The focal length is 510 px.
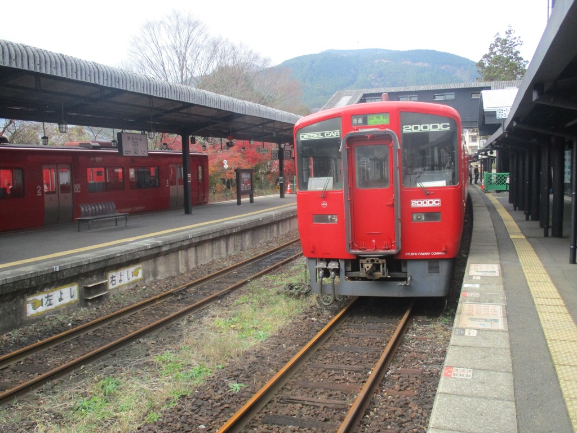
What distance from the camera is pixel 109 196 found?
16.7 m

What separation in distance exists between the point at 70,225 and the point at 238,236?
495 centimetres

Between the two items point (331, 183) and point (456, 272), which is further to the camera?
point (456, 272)

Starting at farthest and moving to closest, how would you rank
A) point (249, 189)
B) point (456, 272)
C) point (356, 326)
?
point (249, 189)
point (456, 272)
point (356, 326)

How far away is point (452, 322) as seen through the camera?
6.80 metres

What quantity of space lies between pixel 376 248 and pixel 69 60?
6430mm

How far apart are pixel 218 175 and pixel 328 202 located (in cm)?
2363

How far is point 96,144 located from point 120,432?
13198 mm

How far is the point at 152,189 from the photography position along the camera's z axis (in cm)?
1909

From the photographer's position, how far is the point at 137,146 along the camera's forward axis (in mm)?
15289

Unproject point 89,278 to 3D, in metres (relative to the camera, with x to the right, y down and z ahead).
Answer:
(-3.51, 1.10, 8.91)

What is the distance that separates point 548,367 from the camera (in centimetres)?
400

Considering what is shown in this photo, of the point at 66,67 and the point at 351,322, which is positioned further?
the point at 66,67

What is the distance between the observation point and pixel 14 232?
13.4 metres

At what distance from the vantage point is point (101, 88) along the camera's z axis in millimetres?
10609

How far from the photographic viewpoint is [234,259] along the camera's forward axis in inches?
523

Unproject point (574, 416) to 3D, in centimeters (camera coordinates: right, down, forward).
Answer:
(184, 129, 325)

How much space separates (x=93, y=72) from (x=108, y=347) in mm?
5504

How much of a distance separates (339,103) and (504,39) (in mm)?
24368

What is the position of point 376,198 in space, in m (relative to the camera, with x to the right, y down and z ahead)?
(1.16, -0.23, 6.67)

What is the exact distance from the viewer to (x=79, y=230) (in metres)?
13.3

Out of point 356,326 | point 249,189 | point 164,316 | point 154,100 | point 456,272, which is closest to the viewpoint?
point 356,326

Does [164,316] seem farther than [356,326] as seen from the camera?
Yes
